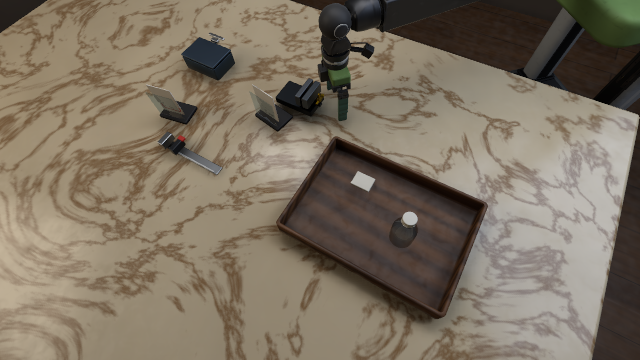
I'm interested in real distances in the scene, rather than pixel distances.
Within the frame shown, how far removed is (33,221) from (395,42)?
44.92 inches

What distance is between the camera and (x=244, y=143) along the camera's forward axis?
920 mm

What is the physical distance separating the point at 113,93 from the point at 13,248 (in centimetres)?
50.3

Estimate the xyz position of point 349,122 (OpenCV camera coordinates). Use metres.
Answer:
(0.083, -0.162, 0.934)

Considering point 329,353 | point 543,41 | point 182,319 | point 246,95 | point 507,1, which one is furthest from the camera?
point 507,1

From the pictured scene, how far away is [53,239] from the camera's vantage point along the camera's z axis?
0.815m

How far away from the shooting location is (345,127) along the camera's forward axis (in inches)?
36.49

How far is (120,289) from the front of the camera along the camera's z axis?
74.9 cm

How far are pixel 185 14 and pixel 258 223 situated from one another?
2.878ft

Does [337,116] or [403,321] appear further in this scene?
[337,116]

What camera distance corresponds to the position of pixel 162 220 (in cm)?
82.3

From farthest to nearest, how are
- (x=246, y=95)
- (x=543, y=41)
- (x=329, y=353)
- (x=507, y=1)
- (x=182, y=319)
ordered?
(x=507, y=1)
(x=543, y=41)
(x=246, y=95)
(x=182, y=319)
(x=329, y=353)

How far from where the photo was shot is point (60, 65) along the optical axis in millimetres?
1110

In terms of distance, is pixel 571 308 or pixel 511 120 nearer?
pixel 571 308

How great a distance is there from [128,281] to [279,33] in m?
0.870

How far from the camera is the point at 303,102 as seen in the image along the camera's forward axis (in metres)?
0.895

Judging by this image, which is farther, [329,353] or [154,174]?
[154,174]

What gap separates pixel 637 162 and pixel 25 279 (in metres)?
2.440

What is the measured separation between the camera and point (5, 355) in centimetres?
69.7

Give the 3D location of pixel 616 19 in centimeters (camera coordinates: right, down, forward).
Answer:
(77.1, -41.7, 86.2)

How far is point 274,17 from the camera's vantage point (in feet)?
3.831

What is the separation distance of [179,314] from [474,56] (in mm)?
2102

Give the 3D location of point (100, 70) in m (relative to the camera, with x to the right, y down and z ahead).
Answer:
(-0.720, -0.359, 1.089)
